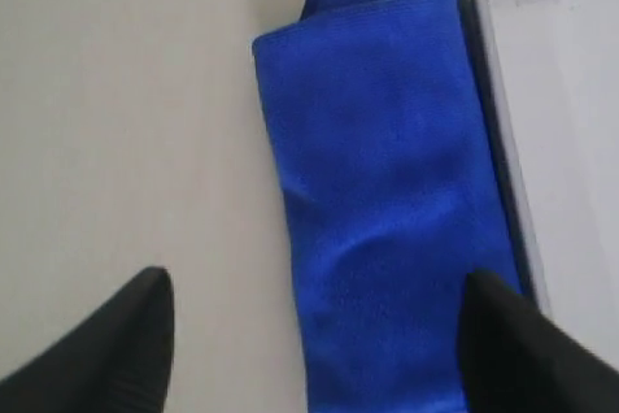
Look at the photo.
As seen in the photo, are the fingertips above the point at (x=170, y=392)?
Yes.
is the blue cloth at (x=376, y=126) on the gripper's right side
Yes.
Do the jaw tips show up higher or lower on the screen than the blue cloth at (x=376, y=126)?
Lower.
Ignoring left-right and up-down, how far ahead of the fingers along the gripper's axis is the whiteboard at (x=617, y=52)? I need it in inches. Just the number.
6.6
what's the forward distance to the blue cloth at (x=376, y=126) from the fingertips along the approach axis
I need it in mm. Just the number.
121
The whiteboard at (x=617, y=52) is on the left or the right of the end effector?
right
